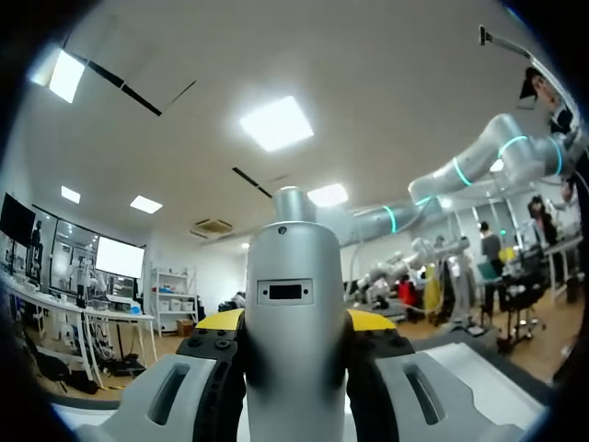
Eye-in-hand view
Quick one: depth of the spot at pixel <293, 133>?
About 6.4 ft.

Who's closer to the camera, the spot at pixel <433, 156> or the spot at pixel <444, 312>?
The spot at pixel <433, 156>.

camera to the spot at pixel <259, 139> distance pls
About 6.5 ft.

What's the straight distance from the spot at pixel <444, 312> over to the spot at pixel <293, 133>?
About 13.9 ft.

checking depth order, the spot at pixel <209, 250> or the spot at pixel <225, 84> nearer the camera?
The spot at pixel <225, 84>.

